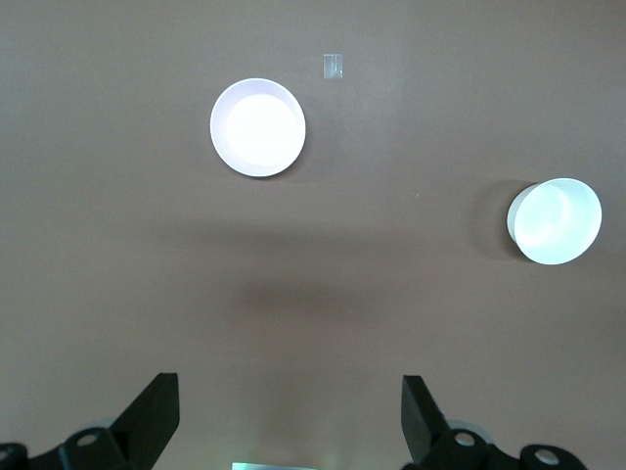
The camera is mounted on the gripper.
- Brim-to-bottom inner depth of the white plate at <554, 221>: 27 mm
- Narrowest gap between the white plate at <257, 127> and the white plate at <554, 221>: 299 mm
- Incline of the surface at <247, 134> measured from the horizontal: 2 deg
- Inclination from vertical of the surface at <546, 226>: 88 deg
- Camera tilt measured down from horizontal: 77 deg
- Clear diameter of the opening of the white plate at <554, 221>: 115 mm
